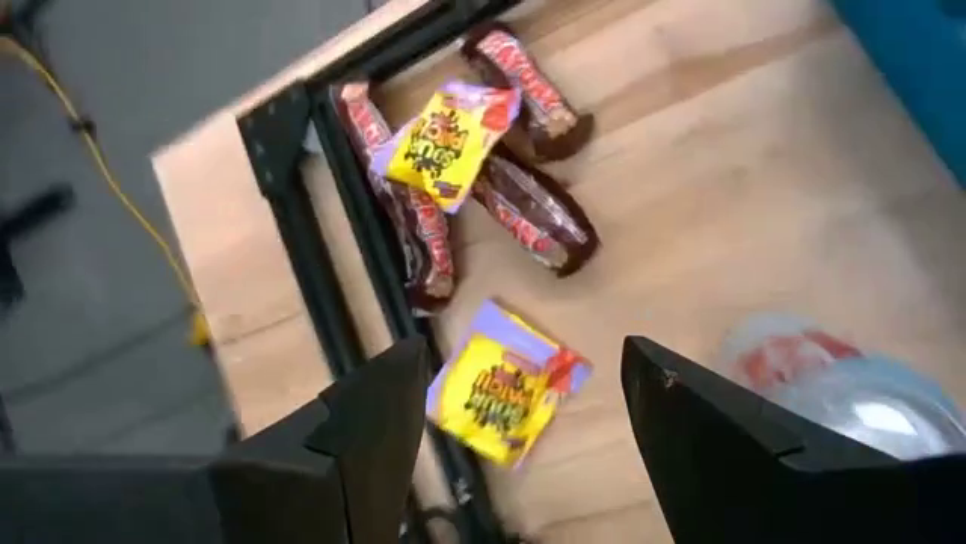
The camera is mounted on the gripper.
- Judging by the camera image, is 'the gripper is not to the right of the yellow packet at x=430, y=157' false or true?
= false
- Seen from the wrist camera, if a straight sideways move brings the gripper against the yellow packet at x=430, y=157, which side of the yellow packet at x=430, y=157, left or right, stays untouched?
= left
